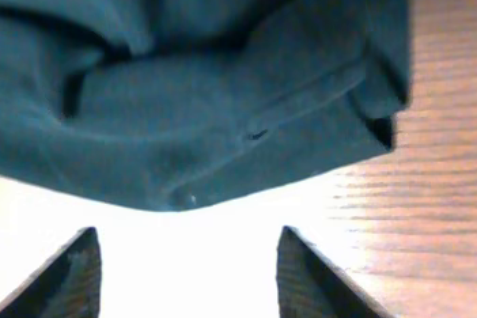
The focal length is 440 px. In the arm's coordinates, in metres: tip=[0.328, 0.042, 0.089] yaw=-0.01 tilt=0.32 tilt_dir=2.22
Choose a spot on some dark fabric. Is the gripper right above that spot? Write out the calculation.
Dark fabric: pixel (108, 26)
Spot straight below the gripper: (231, 150)
Offset right in the picture ≈ -0.053 m
Offset up in the picture ≈ 0.049 m
Picture right, in the arm's axes = (cos(yaw), sin(yaw)) = (cos(-0.01), sin(-0.01)) = (1.000, -0.010)
Picture up, in the arm's axes = (-sin(yaw), cos(yaw)) = (0.010, 1.000)
Move = offset right · picture right + offset up · picture up = -0.053 · (1.000, -0.010) + 0.049 · (0.010, 1.000) = (-0.053, 0.050) m
New position = tip + move = (0.328, 0.042) + (-0.053, 0.050) = (0.275, 0.092) m
Distance to move = √((-0.053)² + 0.050²) = 0.073 m
Lined up (within 0.02 m)? 0.073 ≥ 0.02, so no
